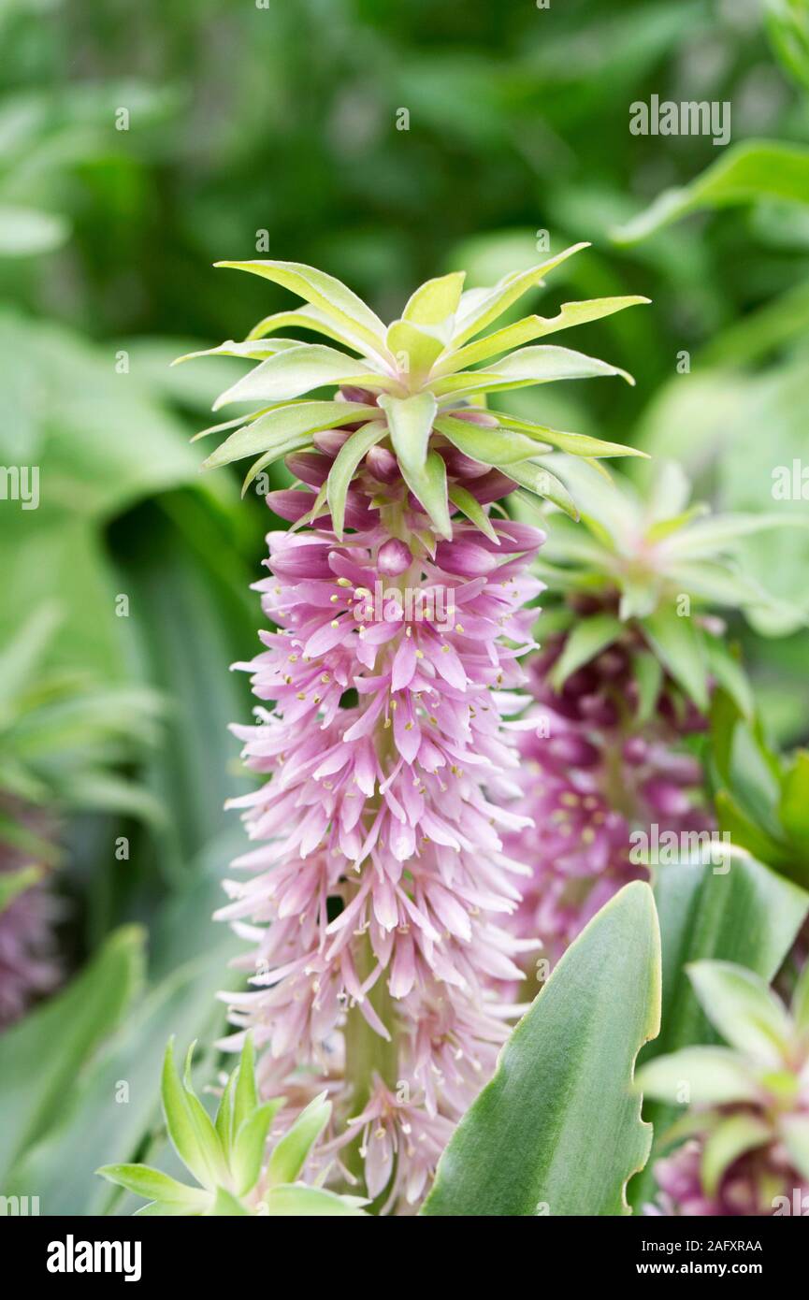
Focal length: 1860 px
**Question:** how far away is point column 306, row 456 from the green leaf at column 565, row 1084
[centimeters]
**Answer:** ~14.2 centimeters

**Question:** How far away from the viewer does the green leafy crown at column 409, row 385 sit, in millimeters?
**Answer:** The camera is 380 millimeters from the green leafy crown at column 409, row 385.

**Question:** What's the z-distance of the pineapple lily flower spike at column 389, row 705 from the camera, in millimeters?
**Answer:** 390 millimeters or so.

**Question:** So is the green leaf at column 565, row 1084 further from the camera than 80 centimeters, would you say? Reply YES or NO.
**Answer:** NO

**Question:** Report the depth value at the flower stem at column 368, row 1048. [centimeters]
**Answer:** Maybe 41.5 centimeters.

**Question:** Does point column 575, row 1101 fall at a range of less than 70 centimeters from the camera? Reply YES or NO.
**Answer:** YES

